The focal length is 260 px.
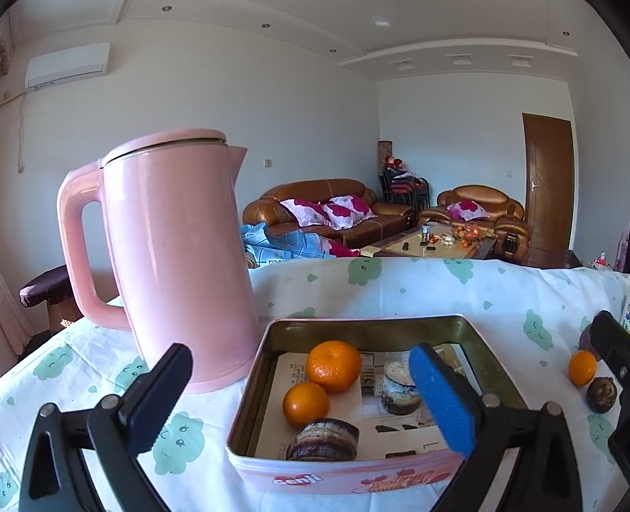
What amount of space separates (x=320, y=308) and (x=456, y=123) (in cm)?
446.1

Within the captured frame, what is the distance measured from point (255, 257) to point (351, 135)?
3379 millimetres

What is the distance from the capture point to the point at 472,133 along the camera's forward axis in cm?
329.1

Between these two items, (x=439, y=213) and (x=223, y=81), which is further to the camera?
(x=439, y=213)

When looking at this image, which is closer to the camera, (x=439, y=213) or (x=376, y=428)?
(x=376, y=428)

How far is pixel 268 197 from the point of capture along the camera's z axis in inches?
105.45

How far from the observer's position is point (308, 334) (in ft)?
0.818

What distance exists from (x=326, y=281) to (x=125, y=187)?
252 mm

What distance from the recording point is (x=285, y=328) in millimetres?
246

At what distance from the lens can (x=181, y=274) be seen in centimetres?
18.9

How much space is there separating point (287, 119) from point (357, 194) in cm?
135.4

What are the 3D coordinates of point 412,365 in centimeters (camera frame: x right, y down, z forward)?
(4.3, 4.6, 10.0)

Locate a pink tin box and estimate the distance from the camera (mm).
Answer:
[393,474], 104 mm

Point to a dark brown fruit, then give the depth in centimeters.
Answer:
[323,440], 12.4 centimeters

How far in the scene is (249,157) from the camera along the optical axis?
2606 millimetres

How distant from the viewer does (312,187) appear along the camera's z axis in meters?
2.956

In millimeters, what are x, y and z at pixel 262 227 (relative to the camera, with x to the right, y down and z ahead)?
(-270, -147, 1342)

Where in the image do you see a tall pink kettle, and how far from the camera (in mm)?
(175,255), 182 mm

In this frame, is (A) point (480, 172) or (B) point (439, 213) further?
(A) point (480, 172)

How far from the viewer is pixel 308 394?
0.170 m
